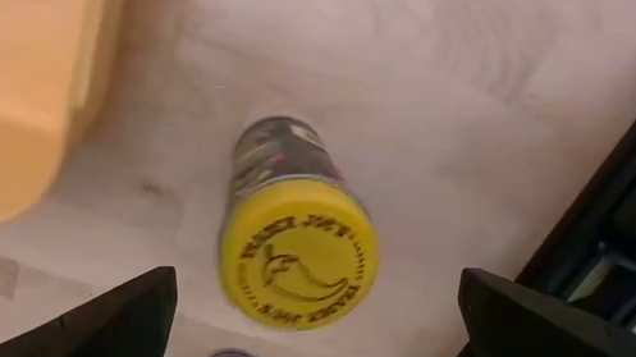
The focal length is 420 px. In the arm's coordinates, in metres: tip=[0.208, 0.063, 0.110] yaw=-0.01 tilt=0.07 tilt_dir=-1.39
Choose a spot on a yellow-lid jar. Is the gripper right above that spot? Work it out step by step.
Yellow-lid jar: at (297, 239)
Where the gripper would land: (315, 255)
Error right in the image: about -0.005 m
Error up in the image: about 0.005 m
Image right, in the arm's axes = (cos(yaw), sin(yaw)) = (cos(-0.01), sin(-0.01)) = (1.000, -0.010)
Image up, in the arm's axes = (-sin(yaw), cos(yaw)) = (0.010, 1.000)
Move = error right * image right + error up * image up = -0.005 * (1.000, -0.010) + 0.005 * (0.010, 1.000) = (-0.005, 0.005) m
Goal = tip + move = (0.208, 0.063) + (-0.005, 0.005) = (0.203, 0.068) m
Distance to move = sqrt((-0.005)^2 + 0.005^2) = 0.007 m
Lined up (within 0.02 m)? 0.007 < 0.02, so yes
